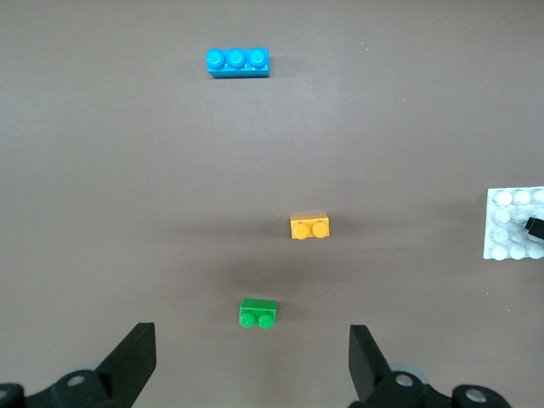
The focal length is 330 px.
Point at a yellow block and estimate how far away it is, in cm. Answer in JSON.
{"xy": [304, 227], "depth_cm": 53.5}
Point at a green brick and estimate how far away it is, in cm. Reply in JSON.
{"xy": [256, 310], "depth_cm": 57.2}
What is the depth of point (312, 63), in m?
0.538
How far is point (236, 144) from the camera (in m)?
0.561
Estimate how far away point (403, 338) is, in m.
0.617
